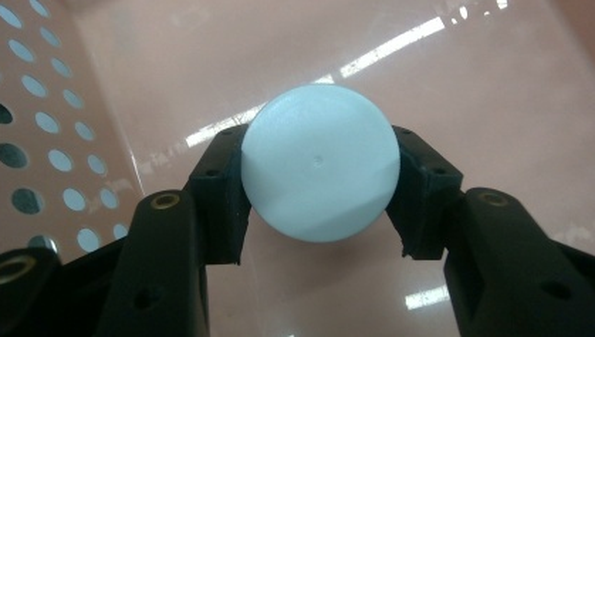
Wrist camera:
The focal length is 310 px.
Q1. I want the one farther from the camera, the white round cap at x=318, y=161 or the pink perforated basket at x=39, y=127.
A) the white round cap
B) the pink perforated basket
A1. B

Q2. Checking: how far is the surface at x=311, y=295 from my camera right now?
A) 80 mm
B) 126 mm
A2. B

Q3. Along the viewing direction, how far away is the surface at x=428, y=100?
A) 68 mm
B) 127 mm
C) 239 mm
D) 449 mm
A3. B

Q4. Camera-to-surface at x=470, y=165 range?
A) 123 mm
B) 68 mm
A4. A

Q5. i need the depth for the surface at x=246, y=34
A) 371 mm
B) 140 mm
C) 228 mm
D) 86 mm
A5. B

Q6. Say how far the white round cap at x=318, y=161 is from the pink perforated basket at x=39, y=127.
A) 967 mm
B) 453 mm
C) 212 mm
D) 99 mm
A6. D

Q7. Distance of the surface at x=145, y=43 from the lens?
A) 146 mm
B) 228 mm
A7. A

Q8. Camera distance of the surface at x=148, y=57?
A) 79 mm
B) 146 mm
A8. B

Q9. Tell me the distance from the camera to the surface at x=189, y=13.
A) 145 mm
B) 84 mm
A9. A

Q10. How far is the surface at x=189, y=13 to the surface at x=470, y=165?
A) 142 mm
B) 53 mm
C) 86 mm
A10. A

